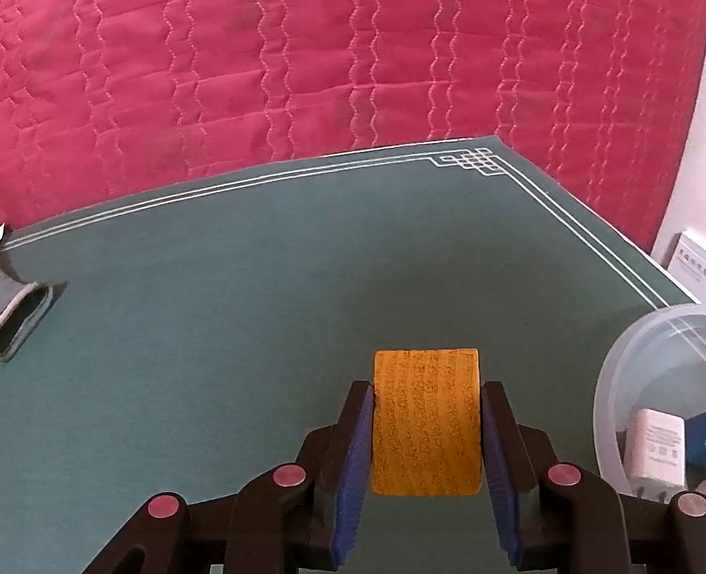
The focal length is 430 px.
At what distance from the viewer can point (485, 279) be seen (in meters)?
0.310

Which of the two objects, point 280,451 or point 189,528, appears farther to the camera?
point 280,451

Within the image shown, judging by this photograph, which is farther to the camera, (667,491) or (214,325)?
(214,325)

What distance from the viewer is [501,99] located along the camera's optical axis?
506mm

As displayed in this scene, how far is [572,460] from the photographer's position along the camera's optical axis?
0.193 metres

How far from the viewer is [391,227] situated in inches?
14.44

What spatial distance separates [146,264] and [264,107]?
0.217m

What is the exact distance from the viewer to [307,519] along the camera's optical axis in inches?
2.83

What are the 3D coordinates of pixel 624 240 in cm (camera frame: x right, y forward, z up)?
(25.0, 34.2, 4.4)

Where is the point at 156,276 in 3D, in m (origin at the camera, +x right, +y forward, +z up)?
(-0.162, 0.327, 0.008)

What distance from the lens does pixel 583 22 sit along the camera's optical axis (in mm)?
452

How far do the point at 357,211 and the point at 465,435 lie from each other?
0.993ft

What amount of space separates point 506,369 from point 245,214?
267mm

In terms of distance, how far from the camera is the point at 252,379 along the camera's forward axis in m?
0.250

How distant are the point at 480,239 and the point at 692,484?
25.1 centimetres

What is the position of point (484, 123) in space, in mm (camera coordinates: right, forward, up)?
(168, 521, 217)

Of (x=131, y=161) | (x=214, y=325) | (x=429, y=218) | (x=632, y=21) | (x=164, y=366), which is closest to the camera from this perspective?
(x=164, y=366)

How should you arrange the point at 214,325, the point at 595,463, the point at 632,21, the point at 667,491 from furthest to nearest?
the point at 632,21 → the point at 214,325 → the point at 595,463 → the point at 667,491

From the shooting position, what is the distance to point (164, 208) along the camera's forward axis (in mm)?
407

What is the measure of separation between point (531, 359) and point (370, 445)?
0.177 m

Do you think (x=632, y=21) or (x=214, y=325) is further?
(x=632, y=21)

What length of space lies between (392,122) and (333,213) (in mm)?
179

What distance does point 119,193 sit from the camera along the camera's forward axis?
1.434 feet
